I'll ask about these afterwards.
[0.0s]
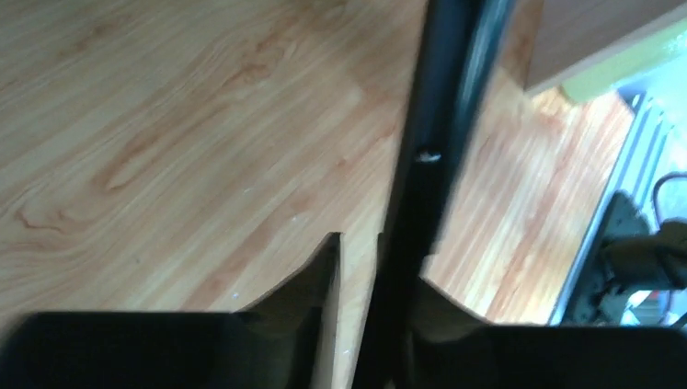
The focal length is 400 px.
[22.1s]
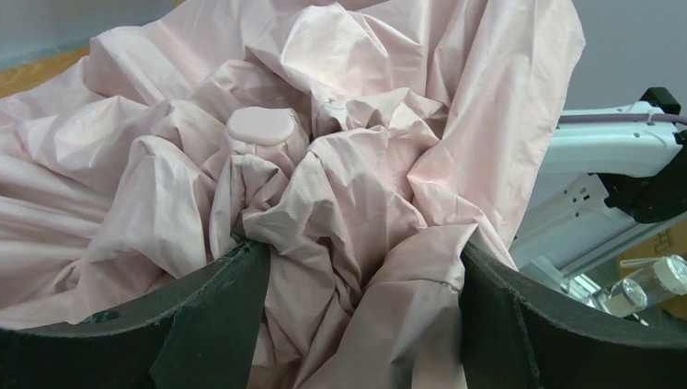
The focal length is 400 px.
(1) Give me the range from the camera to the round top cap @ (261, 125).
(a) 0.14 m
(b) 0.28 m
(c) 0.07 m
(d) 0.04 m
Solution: a
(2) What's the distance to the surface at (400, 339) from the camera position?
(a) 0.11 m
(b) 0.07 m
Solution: a
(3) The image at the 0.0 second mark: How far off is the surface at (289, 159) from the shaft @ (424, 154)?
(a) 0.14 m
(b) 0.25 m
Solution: b
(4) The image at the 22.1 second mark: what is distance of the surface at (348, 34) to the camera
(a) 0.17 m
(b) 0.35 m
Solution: a
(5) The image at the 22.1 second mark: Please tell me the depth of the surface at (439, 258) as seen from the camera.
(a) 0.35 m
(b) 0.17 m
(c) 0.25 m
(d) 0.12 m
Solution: d
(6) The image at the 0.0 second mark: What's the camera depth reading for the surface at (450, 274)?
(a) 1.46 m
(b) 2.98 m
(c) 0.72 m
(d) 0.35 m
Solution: d
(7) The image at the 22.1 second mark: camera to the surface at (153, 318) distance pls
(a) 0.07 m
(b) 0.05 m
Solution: a
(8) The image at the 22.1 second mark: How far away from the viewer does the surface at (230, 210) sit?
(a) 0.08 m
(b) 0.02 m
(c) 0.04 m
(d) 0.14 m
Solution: d
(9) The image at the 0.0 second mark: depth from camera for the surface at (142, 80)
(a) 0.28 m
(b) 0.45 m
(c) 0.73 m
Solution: a
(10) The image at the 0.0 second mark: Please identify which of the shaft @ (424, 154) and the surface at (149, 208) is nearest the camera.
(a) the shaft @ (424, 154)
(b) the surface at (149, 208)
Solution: a
